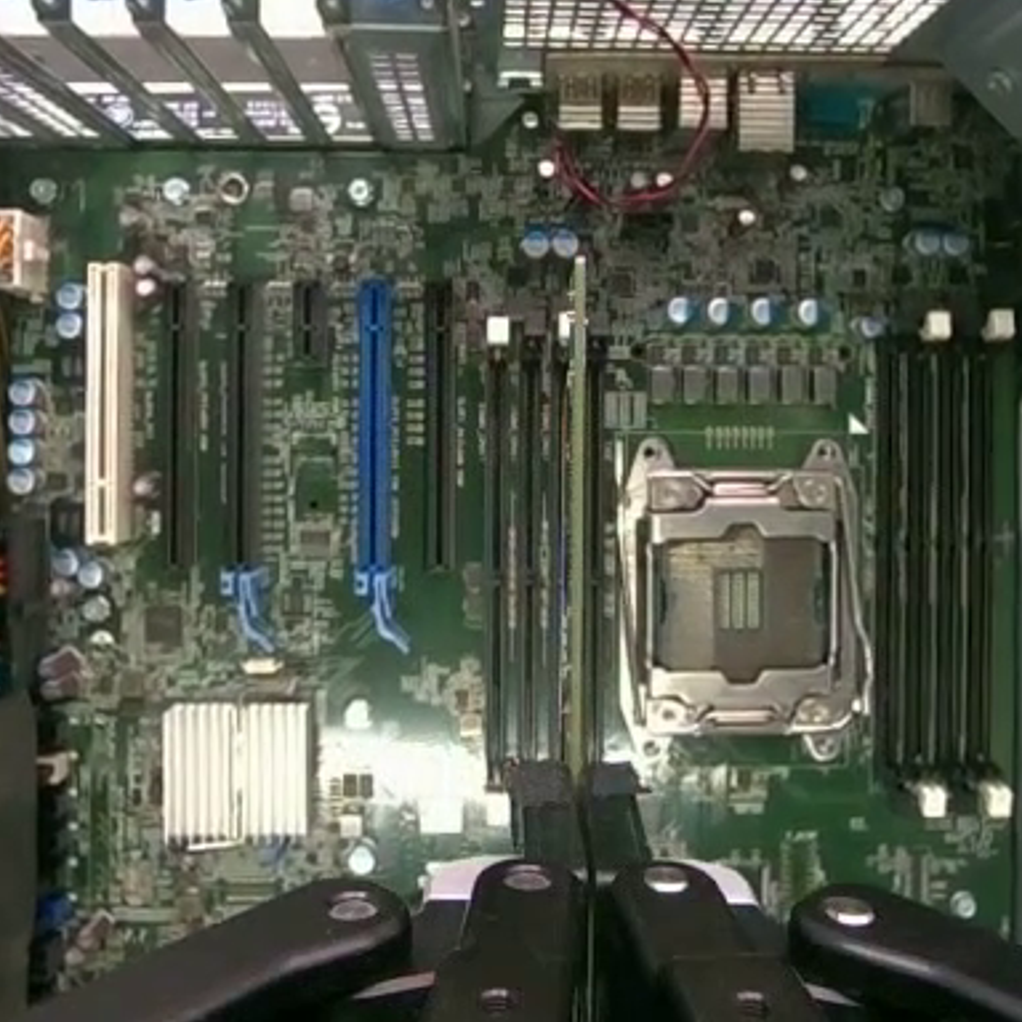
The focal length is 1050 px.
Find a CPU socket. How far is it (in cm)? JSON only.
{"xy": [741, 610], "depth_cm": 33.2}
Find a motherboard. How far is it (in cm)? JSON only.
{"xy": [445, 469], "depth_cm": 32.9}
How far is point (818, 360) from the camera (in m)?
0.336
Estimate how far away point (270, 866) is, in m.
0.329
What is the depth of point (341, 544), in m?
0.331
